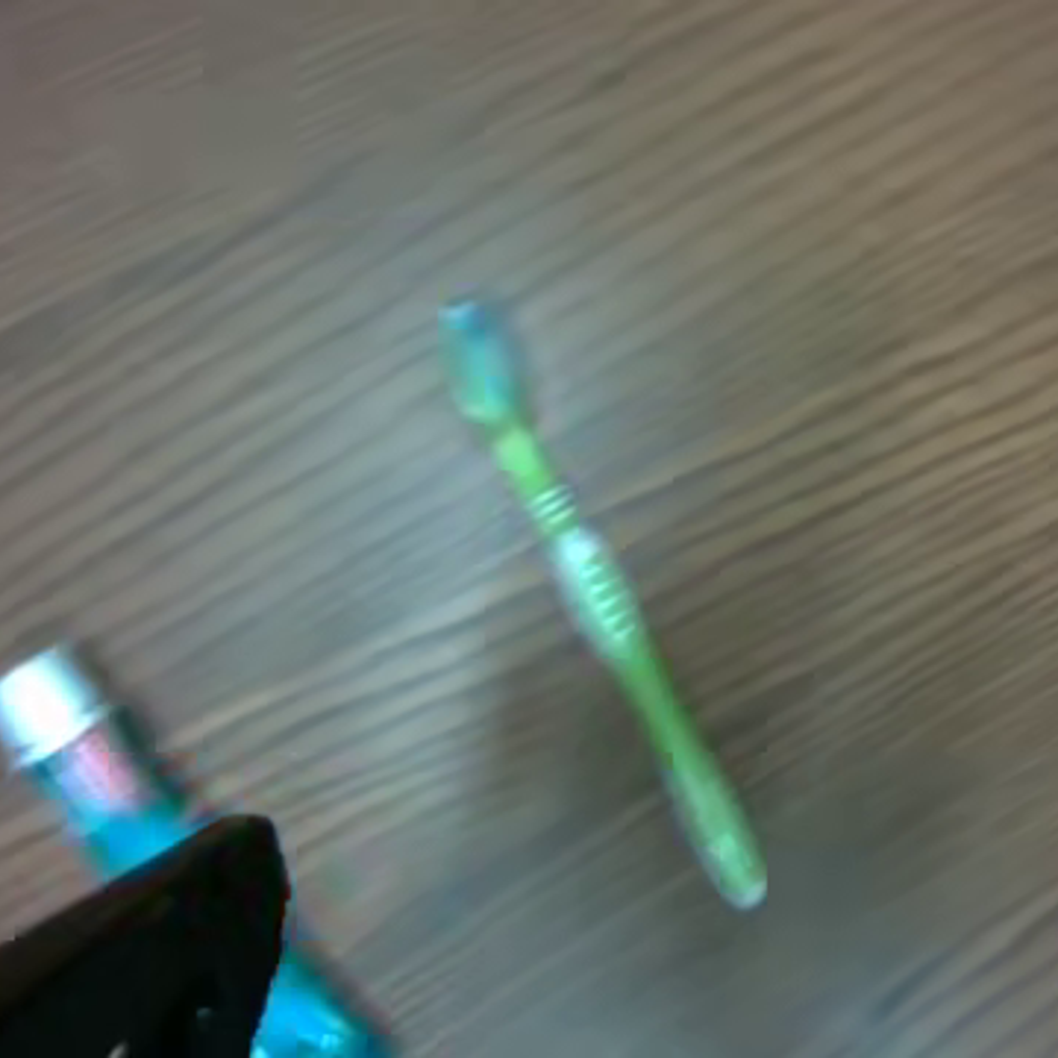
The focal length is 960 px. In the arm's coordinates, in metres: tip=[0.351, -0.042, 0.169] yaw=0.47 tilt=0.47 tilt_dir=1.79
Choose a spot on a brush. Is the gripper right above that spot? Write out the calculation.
Brush: at (603, 606)
Going straight down, the gripper lands at: (591, 662)
Gap right in the picture ≈ 0.004 m
Gap up in the picture ≈ 0.016 m
Picture right, in the arm's axes = (cos(yaw), sin(yaw)) = (cos(0.47), sin(0.47)) = (0.892, 0.453)
Picture up, in the arm's axes = (-sin(yaw), cos(yaw)) = (-0.453, 0.892)
Move = gap right · picture right + gap up · picture up = 0.004 · (0.892, 0.453) + 0.016 · (-0.453, 0.892) = (-0.004, 0.016) m
Goal = tip + move = (0.351, -0.042) + (-0.004, 0.016) = (0.347, -0.026) m
Distance to move = √((-0.004)² + 0.016²) = 0.016 m
Lined up (within 0.02 m)? 0.016 < 0.02, so yes
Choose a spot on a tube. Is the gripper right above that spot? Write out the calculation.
Tube: at (104, 780)
Going straight down, the gripper lands at: (591, 662)
Gap right in the picture ≈ -0.122 m
Gap up in the picture ≈ -0.027 m
Picture right, in the arm's axes = (cos(yaw), sin(yaw)) = (cos(0.47), sin(0.47)) = (0.892, 0.453)
Picture up, in the arm's axes = (-sin(yaw), cos(yaw)) = (-0.453, 0.892)
Move = gap right · picture right + gap up · picture up = -0.122 · (0.892, 0.453) + (-0.027) · (-0.453, 0.892) = (-0.097, -0.079) m
Goal = tip + move = (0.351, -0.042) + (-0.097, -0.079) = (0.254, -0.121) m
Distance to move = √((-0.097)² + (-0.079)²) = 0.125 m
Lined up (within 0.02 m)? 0.125 ≥ 0.02, so no
